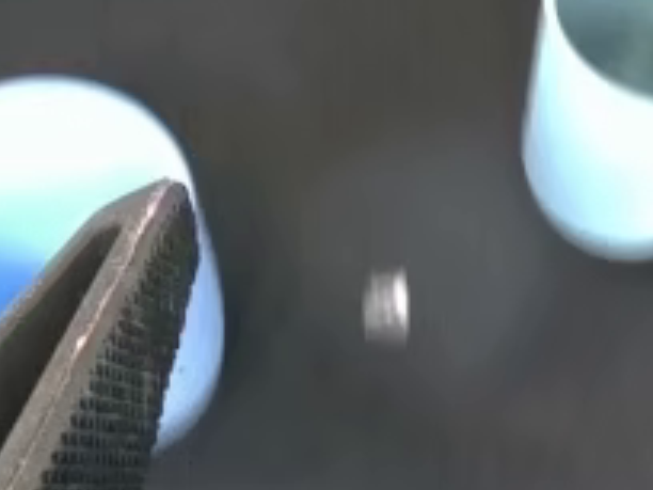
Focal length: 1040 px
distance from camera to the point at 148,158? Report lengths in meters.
The point at 148,158 sits about 0.255 m away.
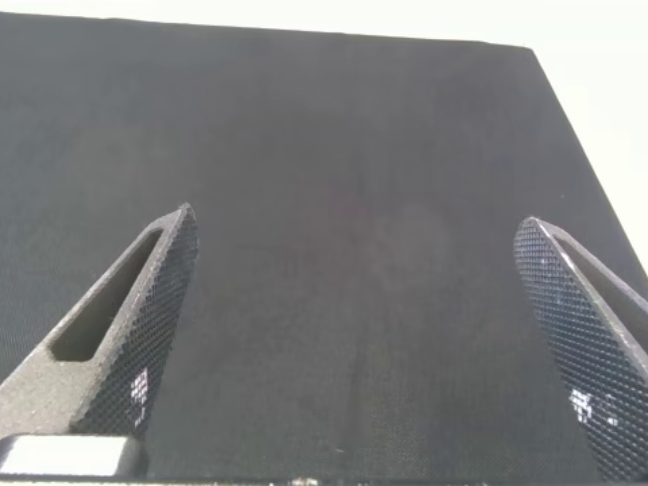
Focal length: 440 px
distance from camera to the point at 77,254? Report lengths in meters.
The point at 77,254 sits about 0.361 m away.
